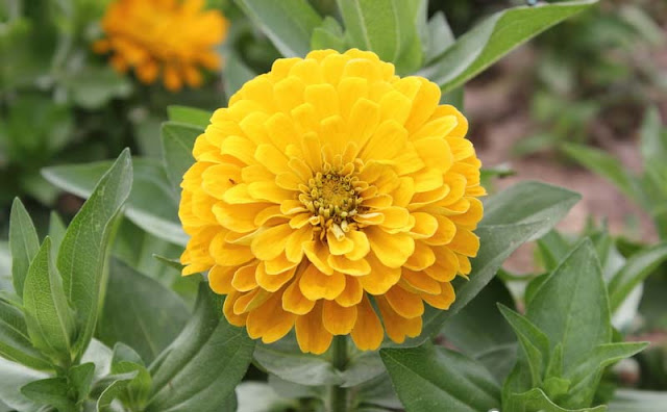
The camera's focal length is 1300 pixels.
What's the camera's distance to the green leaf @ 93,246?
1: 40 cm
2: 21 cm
1
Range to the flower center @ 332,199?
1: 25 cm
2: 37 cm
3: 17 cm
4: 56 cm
2
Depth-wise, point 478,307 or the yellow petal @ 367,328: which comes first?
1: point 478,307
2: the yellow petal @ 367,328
2
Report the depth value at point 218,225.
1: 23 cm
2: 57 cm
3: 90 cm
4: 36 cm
4
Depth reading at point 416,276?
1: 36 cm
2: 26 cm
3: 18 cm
1
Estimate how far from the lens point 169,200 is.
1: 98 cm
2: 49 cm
2
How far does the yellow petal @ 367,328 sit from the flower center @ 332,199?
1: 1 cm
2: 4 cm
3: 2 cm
2
